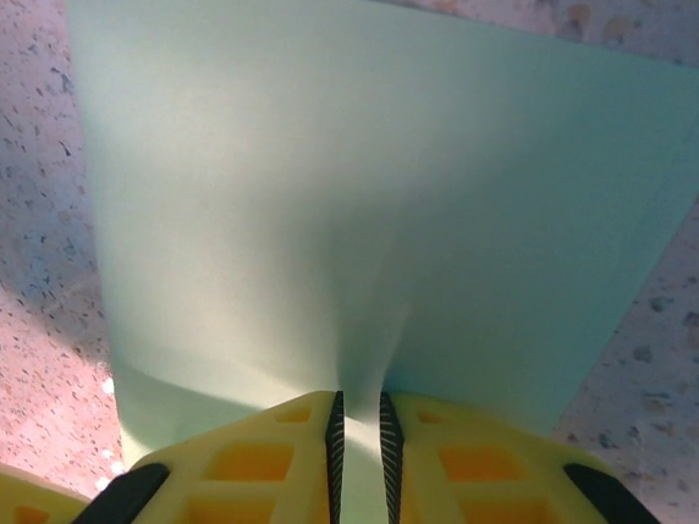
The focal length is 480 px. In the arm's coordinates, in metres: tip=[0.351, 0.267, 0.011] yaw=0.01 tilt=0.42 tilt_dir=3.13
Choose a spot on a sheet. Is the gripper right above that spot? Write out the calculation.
Sheet: at (367, 182)
Spot straight below the gripper: (366, 407)
Error right in the image ≈ 0.001 m
Error up in the image ≈ 0.047 m
Image right, in the arm's axes = (cos(yaw), sin(yaw)) = (cos(0.01), sin(0.01)) = (1.000, 0.010)
Image up, in the arm's axes = (-sin(yaw), cos(yaw)) = (-0.010, 1.000)
Move = error right × image right + error up × image up = 0.001 × (1.000, 0.010) + 0.047 × (-0.010, 1.000) = (0.001, 0.047) m
New position = tip + move = (0.351, 0.267) + (0.001, 0.047) = (0.352, 0.314) m
Length of the move = √(0.001² + 0.047²) = 0.047 m
Lined up (within 0.02 m)? 0.047 ≥ 0.02, so no
